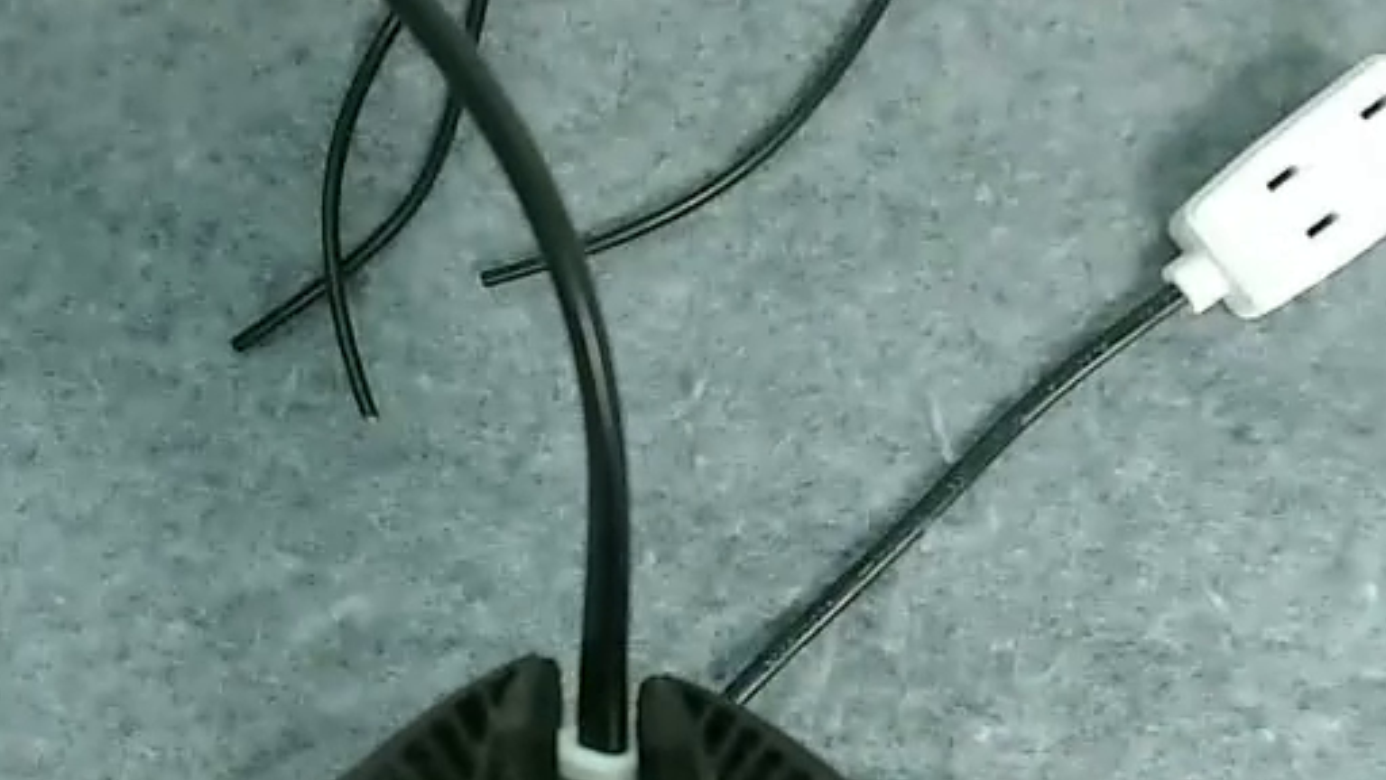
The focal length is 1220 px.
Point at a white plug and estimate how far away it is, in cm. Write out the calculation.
Pixel: (1368, 155)
Edge pixels: (1263, 140), (1354, 258)
Span in pixels = √((1354 - 1263)² + (258 - 140)²) = 149 px
Actual span ≈ 2.9 cm
Depth = focal length × actual span / span in pixels = 1220 × 2.9 / 149 = 23.7 cm
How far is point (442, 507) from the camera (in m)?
0.269
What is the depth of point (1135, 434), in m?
0.255
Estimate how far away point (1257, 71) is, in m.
0.257
